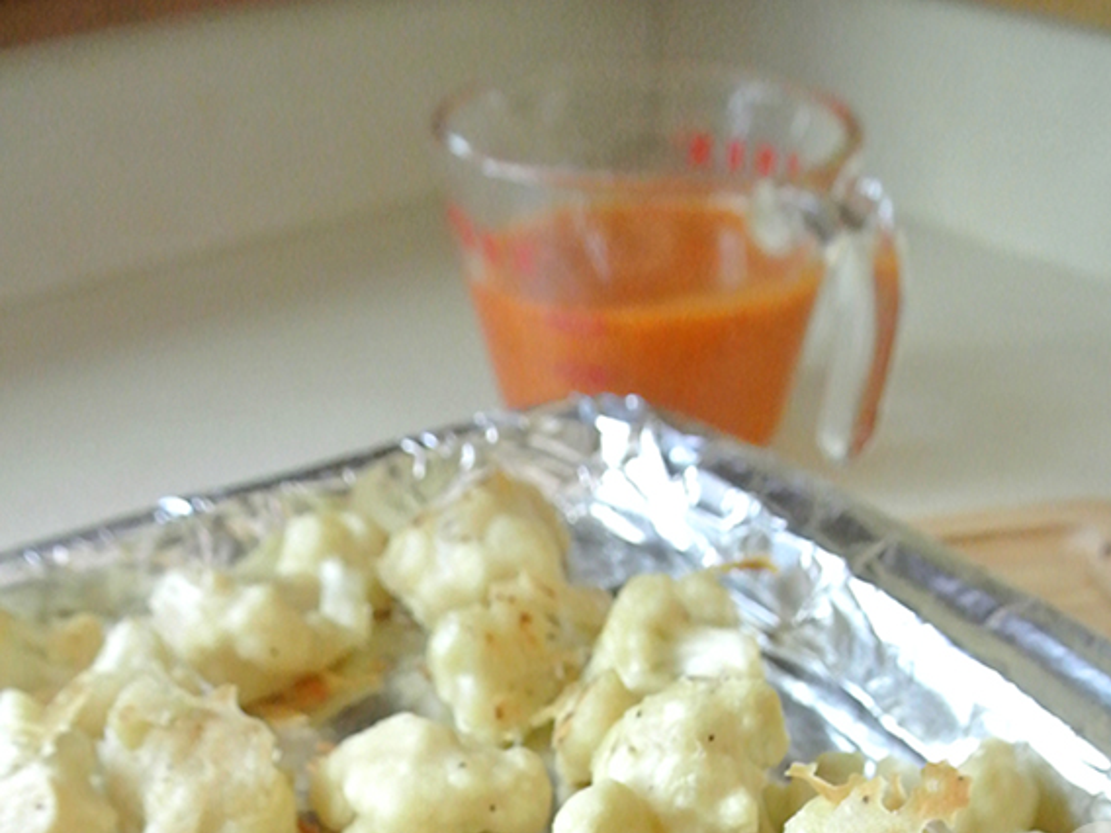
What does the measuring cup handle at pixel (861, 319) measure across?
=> 0.7 inches
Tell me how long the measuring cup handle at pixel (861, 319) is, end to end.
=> 3.0 inches
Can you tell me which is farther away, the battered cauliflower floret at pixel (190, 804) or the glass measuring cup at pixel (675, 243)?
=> The glass measuring cup
